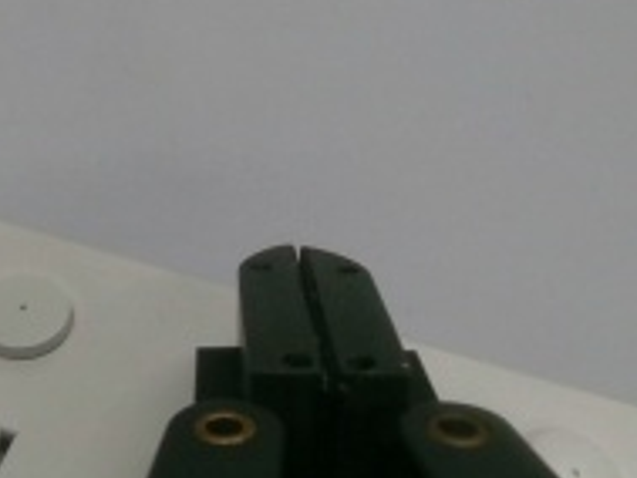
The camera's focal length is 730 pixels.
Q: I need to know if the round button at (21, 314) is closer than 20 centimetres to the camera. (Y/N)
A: Y
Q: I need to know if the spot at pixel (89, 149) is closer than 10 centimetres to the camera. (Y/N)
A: N
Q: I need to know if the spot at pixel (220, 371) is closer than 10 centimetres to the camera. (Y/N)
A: Y
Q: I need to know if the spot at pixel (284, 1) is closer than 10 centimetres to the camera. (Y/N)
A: N
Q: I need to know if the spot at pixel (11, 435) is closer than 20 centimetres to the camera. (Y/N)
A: Y
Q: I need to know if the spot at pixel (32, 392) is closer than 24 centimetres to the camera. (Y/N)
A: Y
